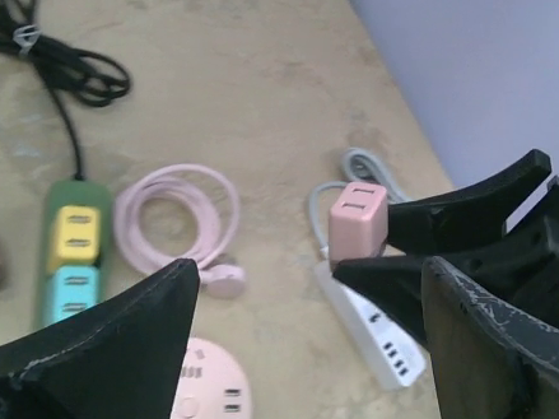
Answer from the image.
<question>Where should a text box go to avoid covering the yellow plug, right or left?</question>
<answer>right</answer>
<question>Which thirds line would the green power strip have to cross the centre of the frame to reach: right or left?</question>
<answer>right</answer>
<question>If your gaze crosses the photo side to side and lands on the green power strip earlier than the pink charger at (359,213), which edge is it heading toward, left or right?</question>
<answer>right</answer>
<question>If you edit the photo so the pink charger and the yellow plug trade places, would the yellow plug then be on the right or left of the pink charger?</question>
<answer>right</answer>
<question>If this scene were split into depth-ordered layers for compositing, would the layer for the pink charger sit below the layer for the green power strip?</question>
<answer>no</answer>
